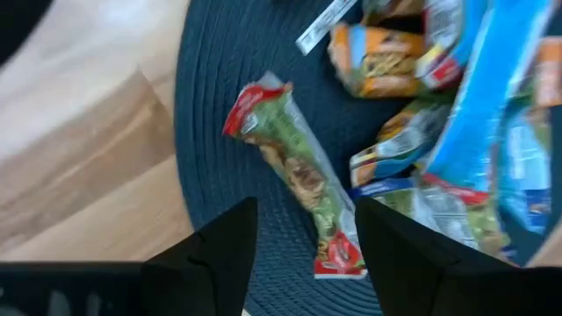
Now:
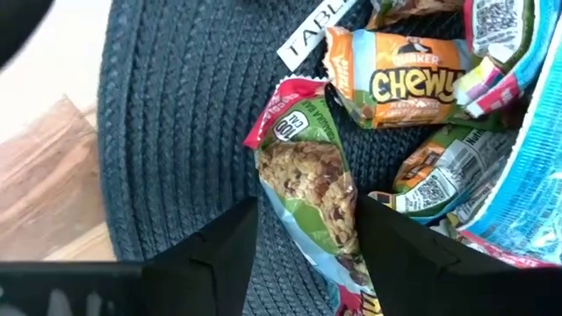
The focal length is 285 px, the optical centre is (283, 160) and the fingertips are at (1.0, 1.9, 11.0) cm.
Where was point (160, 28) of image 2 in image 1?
[220, 20]
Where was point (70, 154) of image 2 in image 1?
[140, 113]
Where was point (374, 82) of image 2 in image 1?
[364, 63]
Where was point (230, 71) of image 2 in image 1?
[265, 51]
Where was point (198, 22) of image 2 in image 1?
[245, 17]
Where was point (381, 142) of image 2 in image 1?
[370, 109]
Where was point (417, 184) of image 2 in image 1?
[393, 136]
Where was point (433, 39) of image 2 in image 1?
[407, 32]
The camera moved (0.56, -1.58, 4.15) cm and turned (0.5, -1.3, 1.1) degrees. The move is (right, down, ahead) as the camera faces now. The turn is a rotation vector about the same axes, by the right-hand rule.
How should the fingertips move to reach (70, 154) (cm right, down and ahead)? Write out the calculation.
In image 1: (140, 113)
Lens distortion: small
Corrected for the turn = (140, 113) rotated by (-0.5, 1.3, -1.1) degrees = (147, 119)
Shift in x = 147 - 70 = 77 px
Pixels from centre = 147 - 283 = -136 px
Depth = (focal length · move right - pixels from centre · move ahead) / shift = (285 · 0.56 - (-136) · 4.15) / 77 = (159.6 - (-564.4)) / 77 = 724 / 77 = 9.4 cm
Right of the camera = (x - centre x) · depth / focal length = (70 - 283) · 9.4 / 285 = -7.0 cm
Down from the camera = (y - centre y) · depth / focal length = (154 - 160) · 9.4 / 285 = -0.2 cm
From the fingertips = (right, down, depth) - fingertips = (-7.0, -0.2, 9.4) - (1.0, 1.9, 11.0) = (-8.0, -2.1, -1.6) cm
If I closed now, would that point be between the fingertips? no
